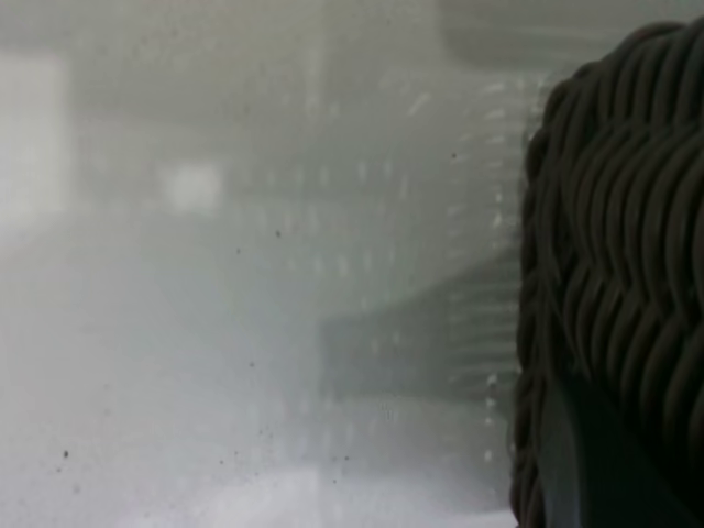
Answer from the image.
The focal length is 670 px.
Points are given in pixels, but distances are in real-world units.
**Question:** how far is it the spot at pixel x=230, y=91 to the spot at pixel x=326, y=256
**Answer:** 4.5 cm

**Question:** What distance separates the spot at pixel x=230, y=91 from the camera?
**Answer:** 14.8 cm

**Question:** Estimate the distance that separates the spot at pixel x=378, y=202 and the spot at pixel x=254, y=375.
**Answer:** 5.4 cm

